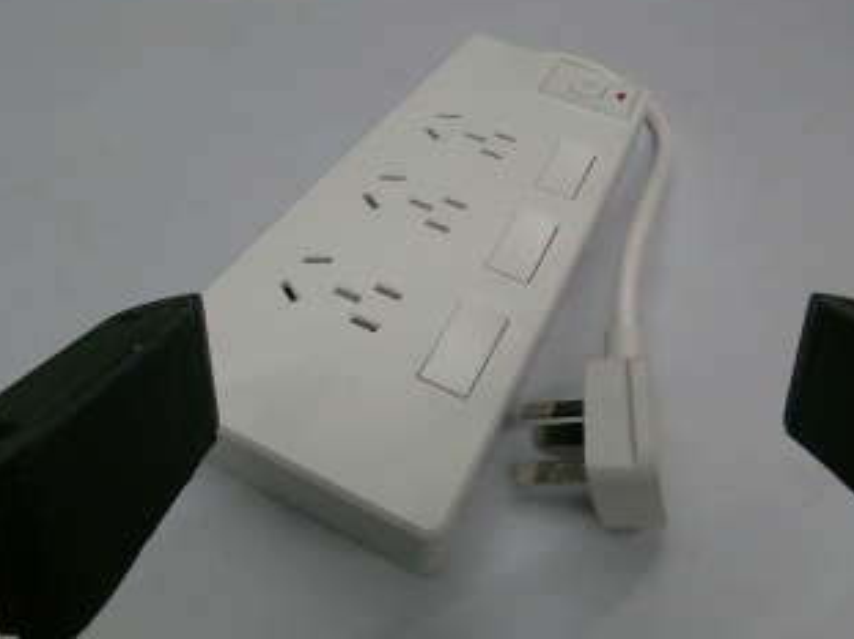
- width of the strip: 84 mm.
- the strip depth estimate: 174 mm.
